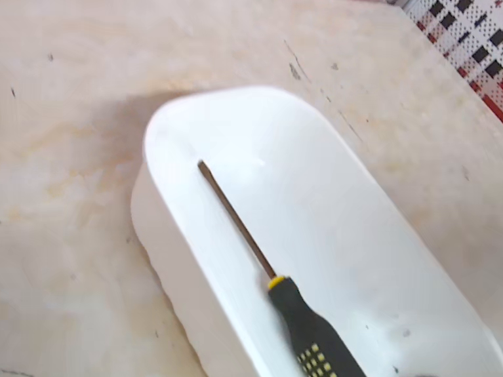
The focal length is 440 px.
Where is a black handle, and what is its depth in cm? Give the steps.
Pixel: (315, 349)
Edge pixels: (305, 372), (344, 345)
Size in the image = √((344 − 305)² + (372 − 345)²) = 47 px
Physical size ≈ 2.8 cm
Depth = focal length × physical size ÷ size in the image = 440 × 2.8 ÷ 47 = 26.2 cm
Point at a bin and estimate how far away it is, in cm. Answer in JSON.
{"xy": [364, 240], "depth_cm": 31.3}
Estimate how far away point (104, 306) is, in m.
0.25
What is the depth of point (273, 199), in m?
0.35
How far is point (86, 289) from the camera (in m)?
0.25
